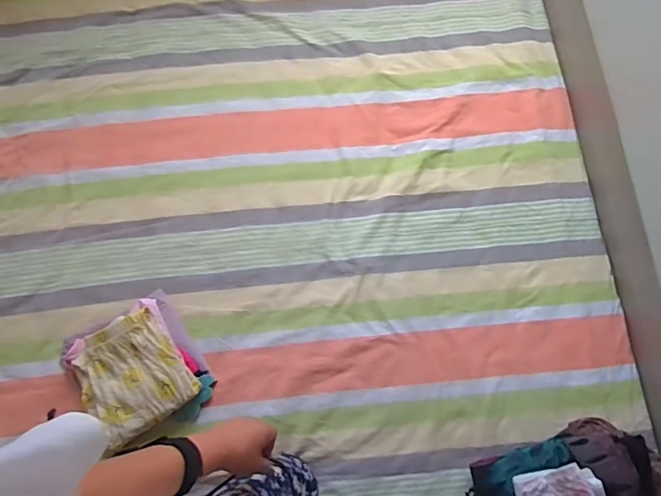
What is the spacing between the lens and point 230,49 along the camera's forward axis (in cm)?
117.7

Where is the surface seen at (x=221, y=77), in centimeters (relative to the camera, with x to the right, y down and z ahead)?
(-26.8, -42.6, 113.6)

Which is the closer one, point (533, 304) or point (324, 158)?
point (533, 304)

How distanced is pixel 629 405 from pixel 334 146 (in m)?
0.913

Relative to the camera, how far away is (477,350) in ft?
3.197

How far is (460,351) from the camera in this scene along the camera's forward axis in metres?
0.977

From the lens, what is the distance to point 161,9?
1.180 meters

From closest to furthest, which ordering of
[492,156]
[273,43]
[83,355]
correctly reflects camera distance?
[83,355] → [492,156] → [273,43]

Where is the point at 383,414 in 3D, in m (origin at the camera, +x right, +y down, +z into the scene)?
(0.117, 0.360, 0.955)

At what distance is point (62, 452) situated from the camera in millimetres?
342

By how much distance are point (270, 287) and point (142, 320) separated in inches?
10.56

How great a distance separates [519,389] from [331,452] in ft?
1.406

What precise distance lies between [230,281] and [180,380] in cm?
23.4

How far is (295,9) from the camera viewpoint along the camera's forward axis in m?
1.207

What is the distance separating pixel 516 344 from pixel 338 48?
2.823 ft

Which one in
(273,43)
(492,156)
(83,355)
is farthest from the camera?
(273,43)

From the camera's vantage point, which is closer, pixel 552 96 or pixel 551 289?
pixel 551 289

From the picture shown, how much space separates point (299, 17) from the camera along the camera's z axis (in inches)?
46.97

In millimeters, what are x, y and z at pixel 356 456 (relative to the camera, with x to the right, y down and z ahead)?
(56, 439, 938)

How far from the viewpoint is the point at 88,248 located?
3.498ft

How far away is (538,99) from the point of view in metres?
1.098

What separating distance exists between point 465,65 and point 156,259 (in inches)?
34.99

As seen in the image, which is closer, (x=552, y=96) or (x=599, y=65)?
(x=599, y=65)
